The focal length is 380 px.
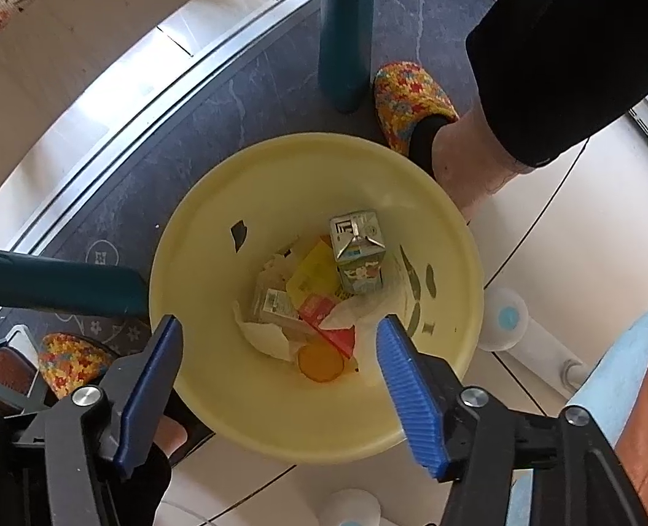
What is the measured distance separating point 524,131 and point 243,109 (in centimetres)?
39.9

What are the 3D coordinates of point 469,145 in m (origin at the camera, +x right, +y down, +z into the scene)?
(0.147, -0.112, 0.342)

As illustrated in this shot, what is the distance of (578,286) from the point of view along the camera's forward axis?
48.3 cm

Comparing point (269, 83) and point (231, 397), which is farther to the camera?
point (269, 83)

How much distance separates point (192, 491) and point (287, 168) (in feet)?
1.538

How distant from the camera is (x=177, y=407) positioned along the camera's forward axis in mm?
409

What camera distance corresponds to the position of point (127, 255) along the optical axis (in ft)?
1.624

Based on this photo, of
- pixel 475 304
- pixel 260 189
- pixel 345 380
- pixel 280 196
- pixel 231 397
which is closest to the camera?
pixel 475 304

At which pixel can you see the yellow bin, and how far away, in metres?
(218,256), 0.324 metres

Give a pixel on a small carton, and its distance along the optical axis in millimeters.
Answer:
[357,253], 327 millimeters

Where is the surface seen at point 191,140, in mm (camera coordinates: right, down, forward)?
(-194, -180, 516)

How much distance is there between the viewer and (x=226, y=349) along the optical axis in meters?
0.332

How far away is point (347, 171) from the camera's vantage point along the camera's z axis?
27.9cm

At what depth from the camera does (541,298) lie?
1.569 ft

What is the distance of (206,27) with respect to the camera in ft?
1.786

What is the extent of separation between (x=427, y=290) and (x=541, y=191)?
0.331 m

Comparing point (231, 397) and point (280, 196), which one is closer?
point (231, 397)

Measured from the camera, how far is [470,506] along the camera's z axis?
0.166ft

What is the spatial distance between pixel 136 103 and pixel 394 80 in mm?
411
